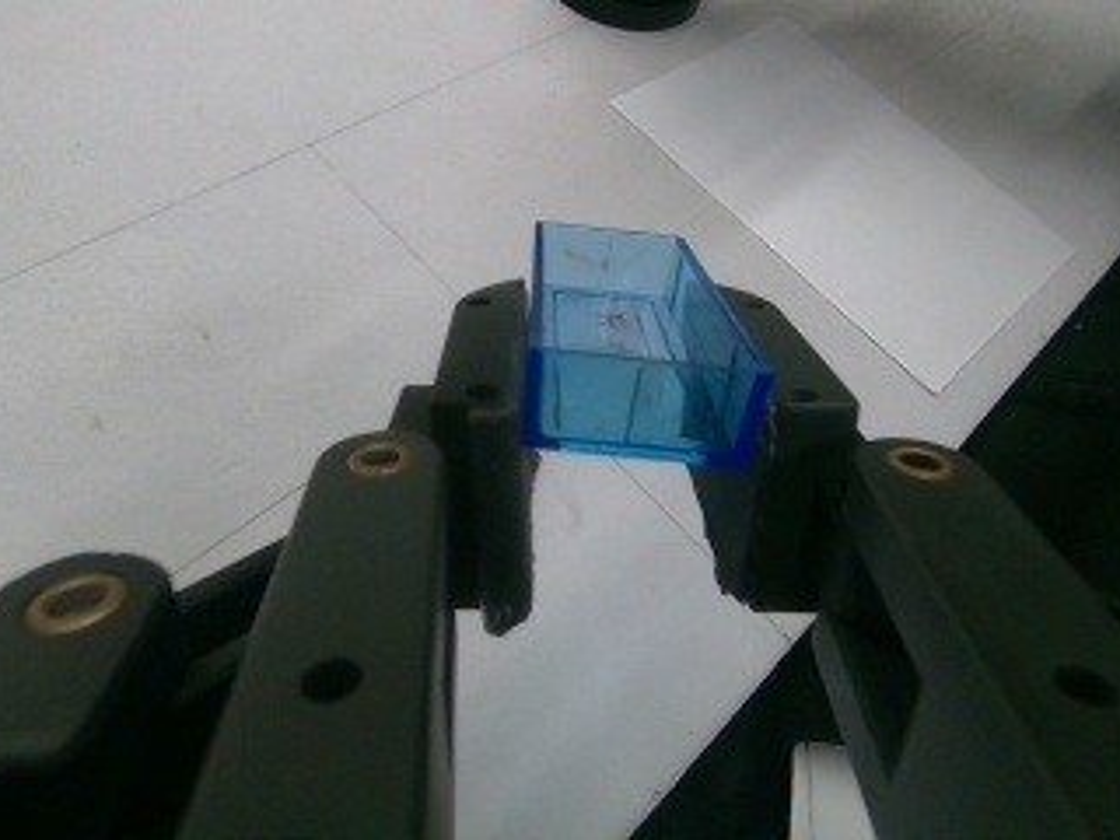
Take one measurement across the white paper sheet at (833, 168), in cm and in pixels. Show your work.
Actual size ≈ 14.5 cm
Edge pixels: (708, 56), (1002, 320)
Size in pixels = √((1002 − 708)² + (320 − 56)²) = 395 px
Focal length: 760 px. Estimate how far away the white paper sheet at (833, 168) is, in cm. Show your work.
Distance = focal length × actual size ÷ size in pixels = 760 × 14.5 ÷ 395 = 27.9 cm
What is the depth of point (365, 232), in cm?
22.1
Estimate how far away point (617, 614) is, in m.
0.181
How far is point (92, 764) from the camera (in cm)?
5.0
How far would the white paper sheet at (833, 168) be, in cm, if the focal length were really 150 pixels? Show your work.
Distance = focal length × actual size ÷ size in pixels = 150 × 14.5 ÷ 395 = 5.5 cm
